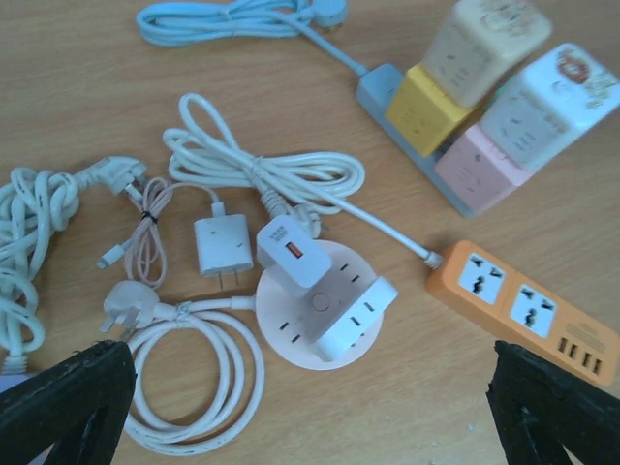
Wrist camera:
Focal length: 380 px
1. Seen from the wrist camera, is moving the orange power strip seen at x=475, y=283 toward the pink round socket seen at x=283, y=315 a move to the right or to the left?
left
2. To get the orange power strip seen at x=475, y=283 over to the white plug seen at x=295, y=261, would it have to go right or left in the image?
left
3. Will moving the gripper forward by 7.2 cm overshoot the white plug seen at x=295, y=261 at the fingertips? True or false?
false
4. Is a 10 cm forward movement of the gripper going to overshoot the orange power strip seen at x=475, y=283 with the fingertips? True or false?
false
